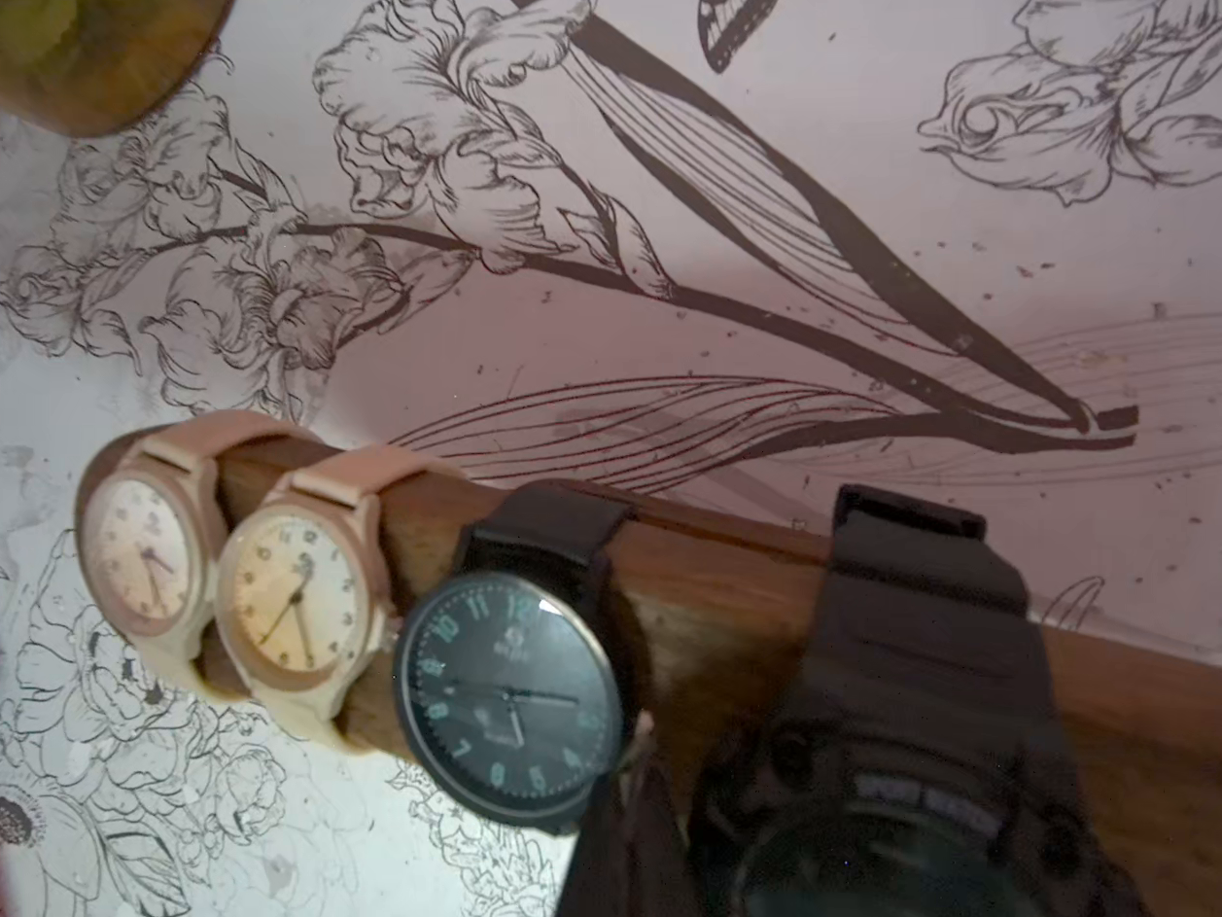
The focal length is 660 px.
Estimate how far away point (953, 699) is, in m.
0.080
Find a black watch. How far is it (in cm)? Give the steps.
Location: (514, 664)
Opposite edges: (394, 662), (631, 654)
Size in pixels = sqrt((631 - 394)^2 + (662 - 654)^2) = 237 px
Physical size: about 4.0 cm
Depth = focal length * physical size / size in pixels = 660 * 4.0 / 237 = 11.1 cm
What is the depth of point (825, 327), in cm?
18.3
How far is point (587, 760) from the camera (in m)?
0.102
